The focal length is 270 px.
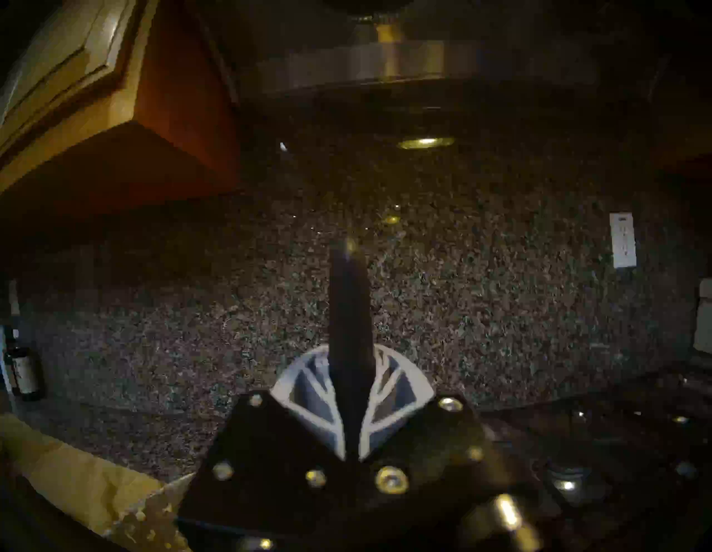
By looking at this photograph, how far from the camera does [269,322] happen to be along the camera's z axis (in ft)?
1.664

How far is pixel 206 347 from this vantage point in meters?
0.516

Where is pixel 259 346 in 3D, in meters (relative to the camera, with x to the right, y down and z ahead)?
(-0.177, 0.139, 0.509)

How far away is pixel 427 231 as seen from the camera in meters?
0.486

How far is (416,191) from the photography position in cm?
48.5

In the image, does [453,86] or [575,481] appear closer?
[575,481]

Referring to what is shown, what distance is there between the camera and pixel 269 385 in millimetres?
510

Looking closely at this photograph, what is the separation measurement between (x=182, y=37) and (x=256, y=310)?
0.451 m

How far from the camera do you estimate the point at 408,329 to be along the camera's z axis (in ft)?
1.614

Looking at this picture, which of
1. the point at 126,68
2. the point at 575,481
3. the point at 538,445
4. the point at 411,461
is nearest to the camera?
the point at 411,461

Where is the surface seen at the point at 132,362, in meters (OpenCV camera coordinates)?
(-0.484, 0.195, 0.528)

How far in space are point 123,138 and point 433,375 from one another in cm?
58.1

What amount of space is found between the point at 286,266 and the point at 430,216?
0.923 ft

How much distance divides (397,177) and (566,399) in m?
0.495

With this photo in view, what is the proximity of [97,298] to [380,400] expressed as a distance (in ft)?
2.432

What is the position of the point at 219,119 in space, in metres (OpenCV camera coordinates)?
(-0.218, -0.255, 0.414)

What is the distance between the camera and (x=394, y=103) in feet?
1.527

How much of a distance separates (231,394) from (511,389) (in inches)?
21.51

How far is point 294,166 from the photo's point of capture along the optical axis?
497mm

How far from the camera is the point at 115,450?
1.254ft

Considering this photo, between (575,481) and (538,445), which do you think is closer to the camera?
(575,481)

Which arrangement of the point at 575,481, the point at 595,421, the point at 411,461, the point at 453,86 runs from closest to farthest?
the point at 411,461 → the point at 575,481 → the point at 595,421 → the point at 453,86
